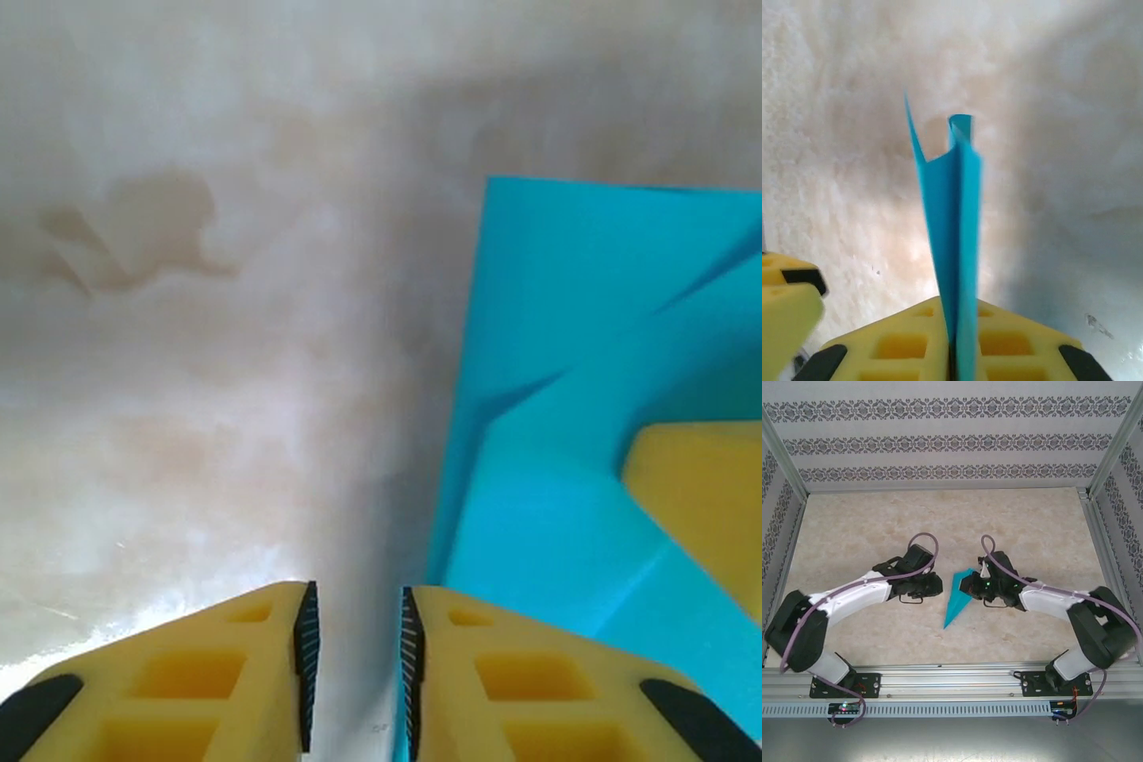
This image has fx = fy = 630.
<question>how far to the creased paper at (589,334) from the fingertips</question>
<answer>About 8.1cm.</answer>
